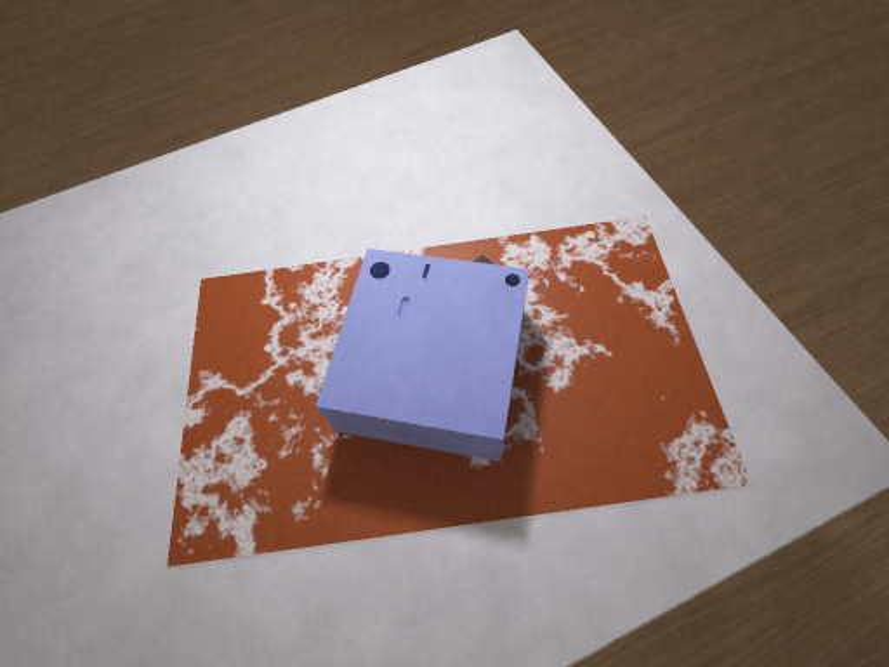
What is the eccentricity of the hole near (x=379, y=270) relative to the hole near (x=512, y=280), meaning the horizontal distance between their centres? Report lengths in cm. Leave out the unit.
13.3
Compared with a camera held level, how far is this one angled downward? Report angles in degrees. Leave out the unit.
62
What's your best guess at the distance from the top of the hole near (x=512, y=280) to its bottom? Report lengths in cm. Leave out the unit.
1.2
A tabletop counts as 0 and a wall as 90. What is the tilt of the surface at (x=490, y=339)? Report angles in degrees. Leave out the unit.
0
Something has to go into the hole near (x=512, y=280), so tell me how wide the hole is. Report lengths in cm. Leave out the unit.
1.5
